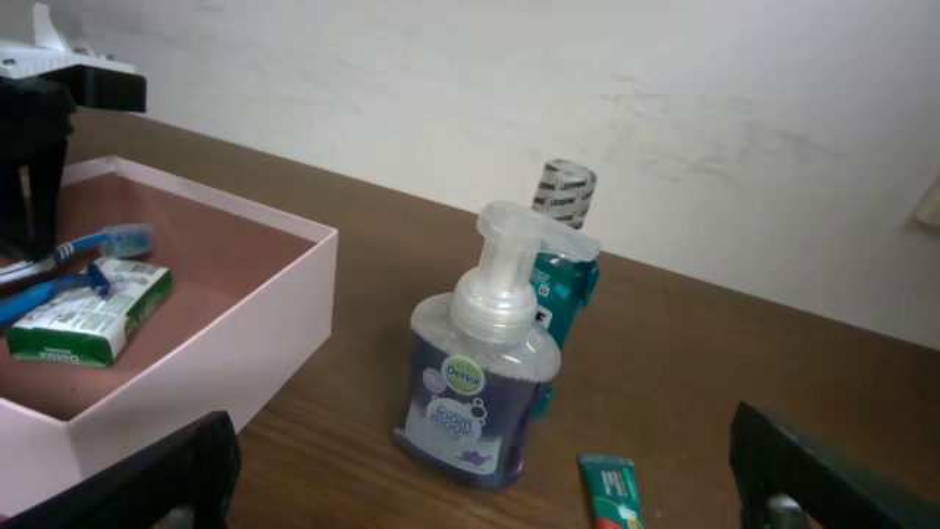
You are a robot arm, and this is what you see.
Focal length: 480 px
Which of the white-topped bottle @ <485, 359> or the toothpaste tube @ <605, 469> leaves more empty space between itself and the top of the image? Format: JSON
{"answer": "the toothpaste tube"}
Starting a slow upward pan at the bottom of the picture, which would a viewer see before the other: the toothpaste tube or the white-topped bottle @ <485, 359>? Format: JSON
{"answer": "the toothpaste tube"}
Would the centre of the photo get closer to the toothpaste box @ <77, 331> if the toothpaste box @ <77, 331> were nudged slightly rightward? Format: JSON
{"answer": "yes"}
